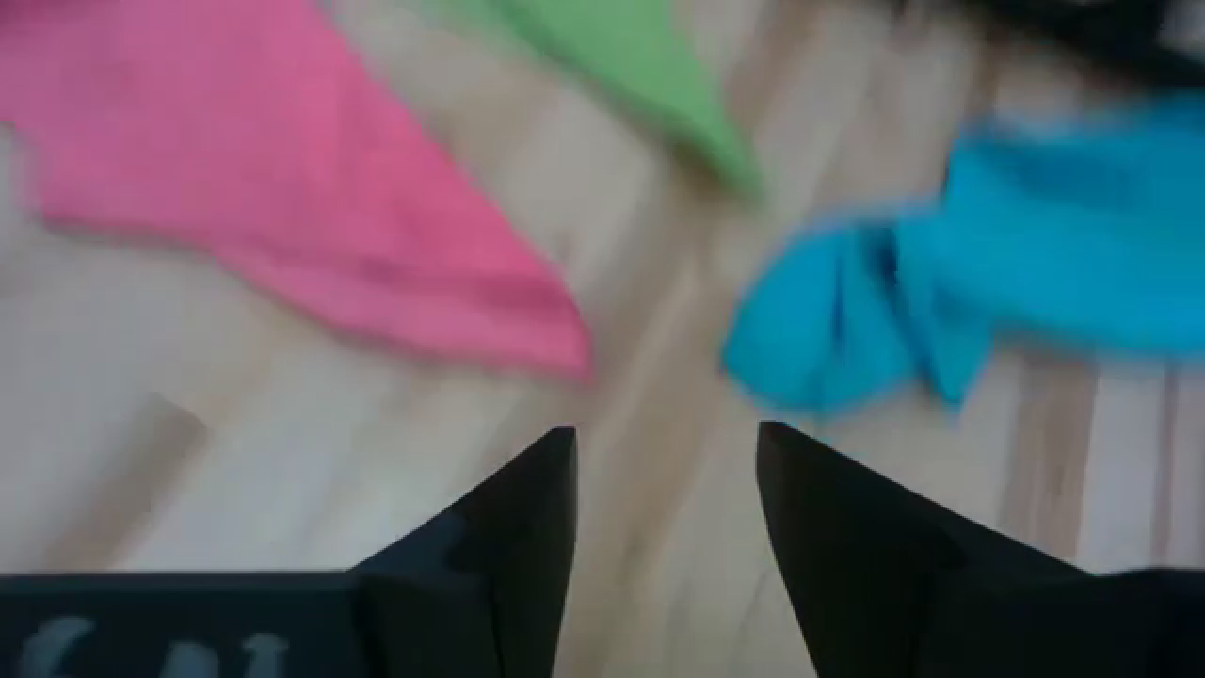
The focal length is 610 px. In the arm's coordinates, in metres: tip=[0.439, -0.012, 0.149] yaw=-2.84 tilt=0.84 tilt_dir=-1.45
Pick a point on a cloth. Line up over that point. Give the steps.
Cloth: pixel (1051, 255)
Spot straight below the gripper: (563, 564)
Offset right in the image ~ 0.254 m
Offset up in the image ~ 0.157 m
Image right, in the arm's axes = (cos(yaw), sin(yaw)) = (cos(-2.84), sin(-2.84)) = (-0.955, -0.297)
Image up, in the arm's axes = (-sin(yaw), cos(yaw)) = (0.297, -0.955)
Move = offset right * image right + offset up * image up = 0.254 * (-0.955, -0.297) + 0.157 * (0.297, -0.955) = (-0.196, -0.225) m
Goal = tip + move = (0.439, -0.012) + (-0.196, -0.225) = (0.243, -0.237) m
Distance to move = sqrt((-0.196)**2 + (-0.225)**2) = 0.298 m
Already lined up (within 0.02 m)? 0.298 >= 0.02, so no
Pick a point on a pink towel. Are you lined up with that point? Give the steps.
Pink towel: pixel (215, 134)
Spot straight below the gripper: (563, 564)
Offset right in the image ~ -0.178 m
Offset up in the image ~ 0.193 m
Image right, in the arm's axes = (cos(yaw), sin(yaw)) = (cos(-2.84), sin(-2.84)) = (-0.955, -0.297)
Image up, in the arm's axes = (-sin(yaw), cos(yaw)) = (0.297, -0.955)
Move = offset right * image right + offset up * image up = -0.178 * (-0.955, -0.297) + 0.193 * (0.297, -0.955) = (0.227, -0.131) m
Goal = tip + move = (0.439, -0.012) + (0.227, -0.131) = (0.666, -0.143) m
Distance to move = sqrt(0.227**2 + (-0.131)**2) = 0.262 m
Lined up (within 0.02 m)? 0.262 >= 0.02, so no
